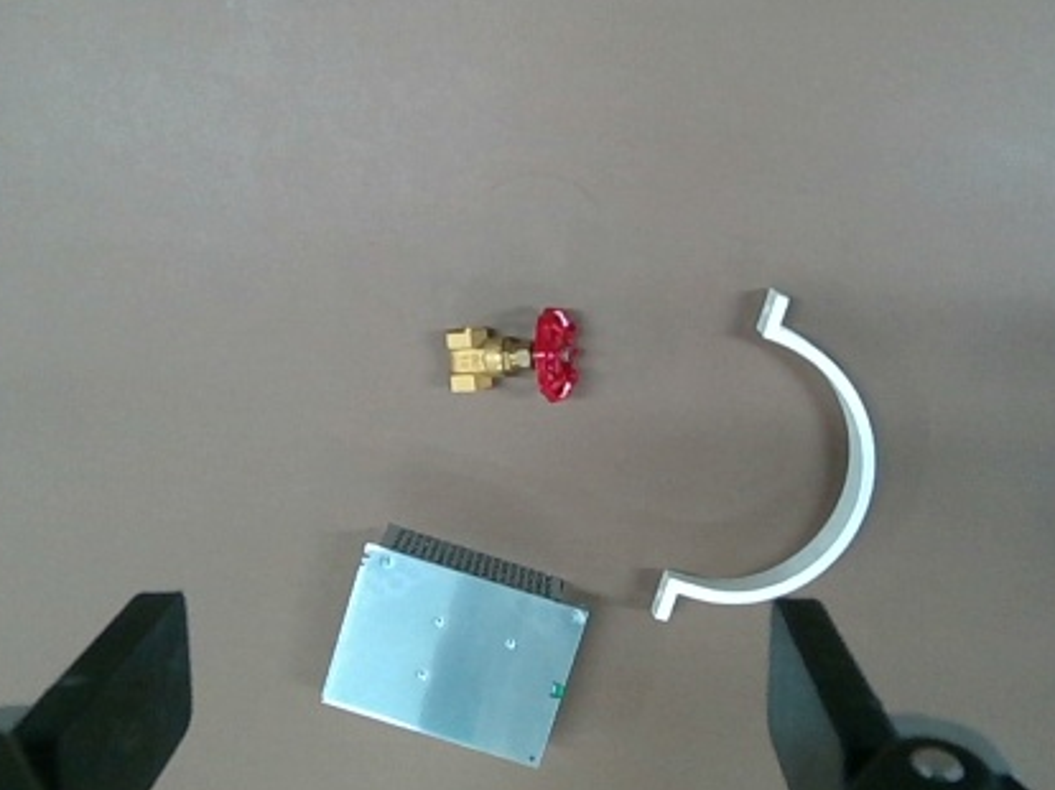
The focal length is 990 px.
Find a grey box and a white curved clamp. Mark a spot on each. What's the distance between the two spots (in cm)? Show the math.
Grey box: at (457, 648), depth ≈ 55.1 cm
White curved clamp: at (824, 549), depth ≈ 55.7 cm
Difference in the image plane ≈ 21.4 cm
Depth difference = 55.7 - 55.1 = 0.6 cm
Straight-line distance = sqrt(difference in the image plane^2 + depth difference^2) = sqrt(21.4^2 + 0.6^2) = 21.4 cm
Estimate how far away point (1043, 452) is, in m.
0.57
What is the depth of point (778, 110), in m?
0.56
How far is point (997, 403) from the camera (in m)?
0.57
